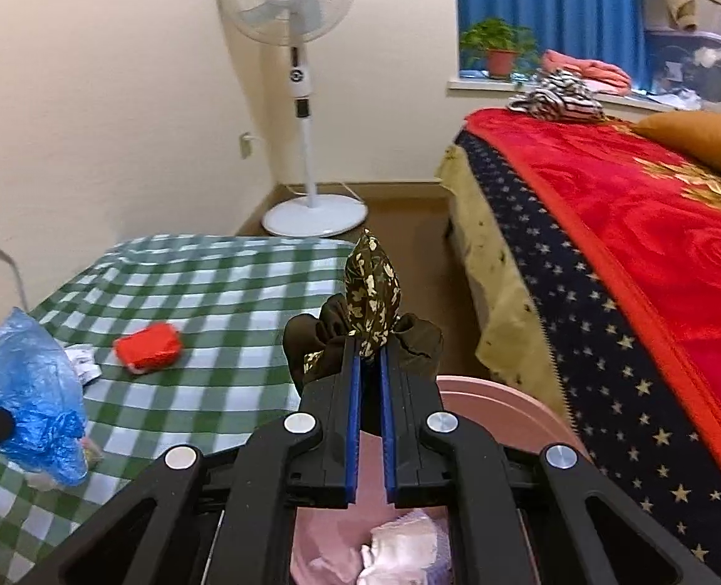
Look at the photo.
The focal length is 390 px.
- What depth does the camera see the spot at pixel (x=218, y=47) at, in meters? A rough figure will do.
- 0.96 meters
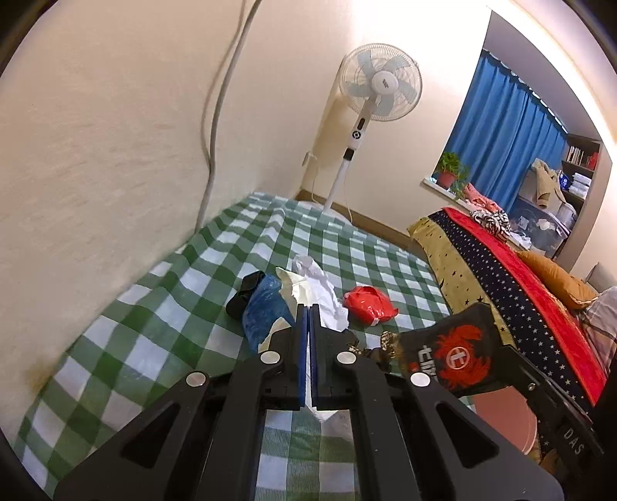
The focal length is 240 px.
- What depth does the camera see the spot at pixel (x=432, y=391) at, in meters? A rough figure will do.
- 0.06 meters
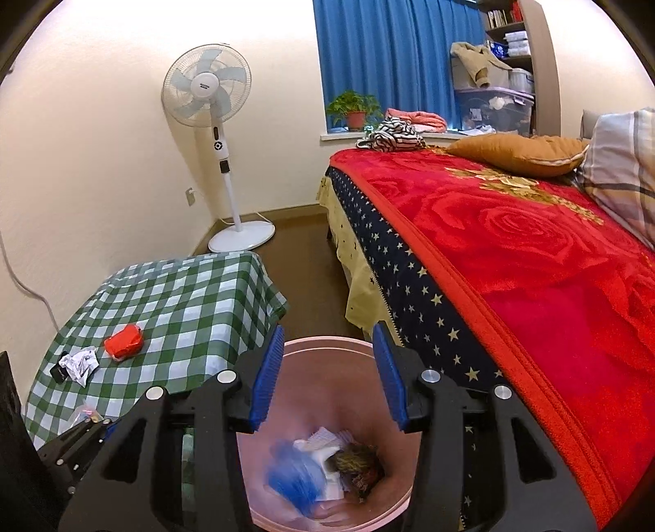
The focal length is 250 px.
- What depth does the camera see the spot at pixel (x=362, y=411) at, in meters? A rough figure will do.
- 0.34 meters
